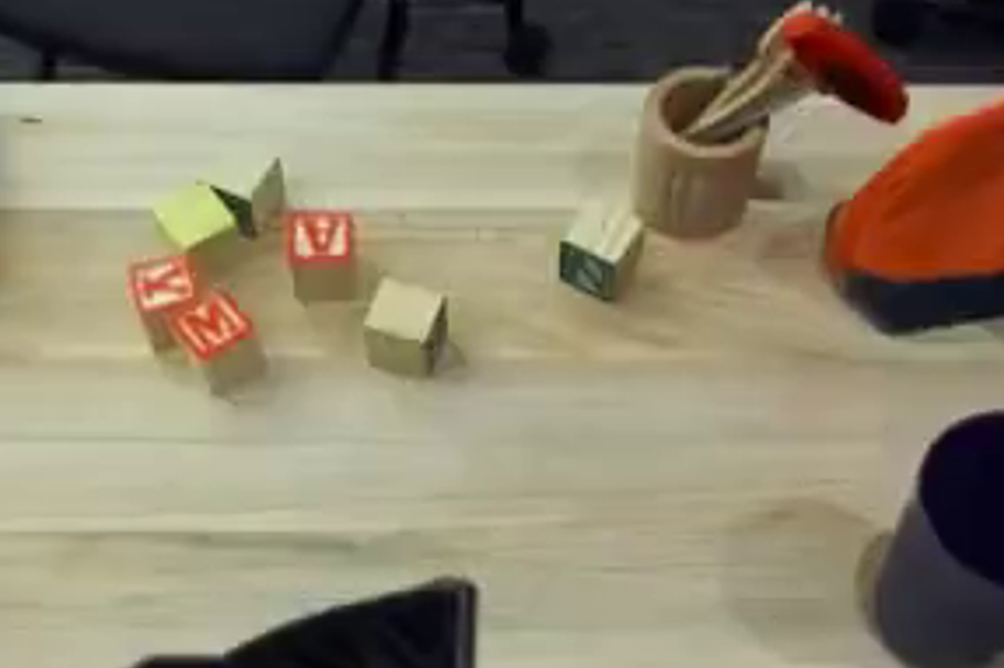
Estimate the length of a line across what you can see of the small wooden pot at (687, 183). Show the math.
True size ≈ 5.7 cm
Edge pixels: (638, 141), (758, 163)
Size in the image = √((758 − 638)² + (163 − 141)²) = 122 px
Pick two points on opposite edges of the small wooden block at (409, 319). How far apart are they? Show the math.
True size ≈ 4.2 cm
Edge pixels: (392, 373), (420, 286)
Size in the image = √((420 − 392)² + (373 − 286)²) = 91 px
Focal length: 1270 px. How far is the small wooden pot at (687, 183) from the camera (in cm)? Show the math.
Distance from the camera = focal length × true size ÷ size in the image = 1270 × 5.7 ÷ 122 = 59.3 cm
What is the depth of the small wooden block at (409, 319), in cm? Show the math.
Distance from the camera = focal length × true size ÷ size in the image = 1270 × 4.2 ÷ 91 = 58.6 cm
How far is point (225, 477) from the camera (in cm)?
57.2
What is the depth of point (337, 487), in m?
0.57
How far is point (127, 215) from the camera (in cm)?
64.5
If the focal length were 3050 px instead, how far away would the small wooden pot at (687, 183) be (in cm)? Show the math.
Distance from the camera = focal length × true size ÷ size in the image = 3050 × 5.7 ÷ 122 = 142.5 cm
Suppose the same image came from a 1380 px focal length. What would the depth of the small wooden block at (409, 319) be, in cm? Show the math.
Distance from the camera = focal length × true size ÷ size in the image = 1380 × 4.2 ÷ 91 = 63.7 cm
